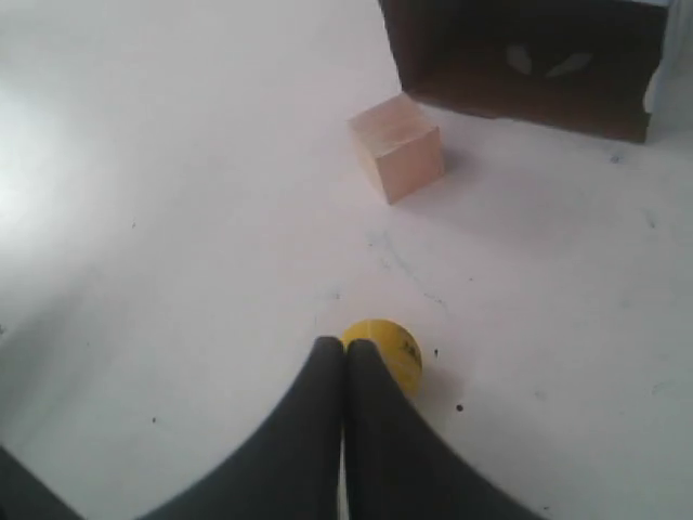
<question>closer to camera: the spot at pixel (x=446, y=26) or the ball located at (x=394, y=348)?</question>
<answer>ball located at (x=394, y=348)</answer>
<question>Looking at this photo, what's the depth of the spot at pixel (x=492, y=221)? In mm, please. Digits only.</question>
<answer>435</answer>
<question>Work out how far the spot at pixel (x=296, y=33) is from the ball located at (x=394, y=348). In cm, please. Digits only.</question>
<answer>48.9</answer>
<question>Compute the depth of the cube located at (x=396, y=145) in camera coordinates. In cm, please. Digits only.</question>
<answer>43.1</answer>
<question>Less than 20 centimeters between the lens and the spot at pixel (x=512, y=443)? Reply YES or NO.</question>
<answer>NO</answer>
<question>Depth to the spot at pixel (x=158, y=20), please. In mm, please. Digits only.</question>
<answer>803</answer>
